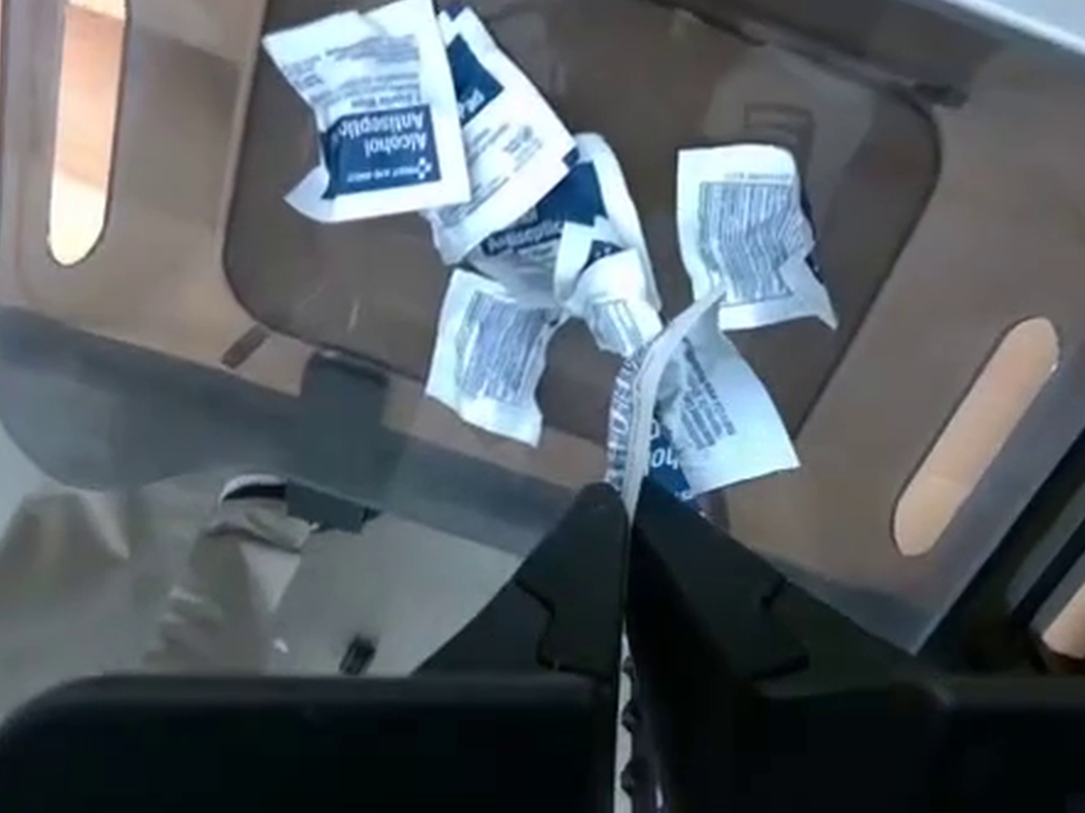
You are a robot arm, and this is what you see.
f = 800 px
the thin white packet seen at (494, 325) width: 3.2 cm.
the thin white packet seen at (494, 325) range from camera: 21.8 cm.
